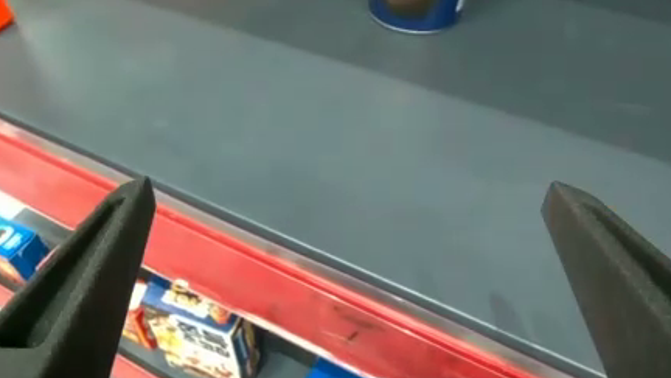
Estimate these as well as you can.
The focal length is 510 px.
Operator: What distance separates the spot at pixel (482, 296) from the camera? Give it in centimetres.
Robot: Roughly 25.1cm.
Operator: What distance separates the spot at pixel (229, 49) from the camera? Give it in centimetres.
Robot: Roughly 36.9cm.
Operator: What distance separates the spot at pixel (670, 198) from the camera? Give it in centimetres.
Robot: Roughly 30.3cm.
Operator: What distance separates the spot at pixel (494, 10) from the camera? Give it in centimetres.
Robot: Roughly 42.2cm.
Operator: What distance separates the spot at pixel (640, 67) from the camera? Give it in centimetres.
Robot: Roughly 38.6cm.
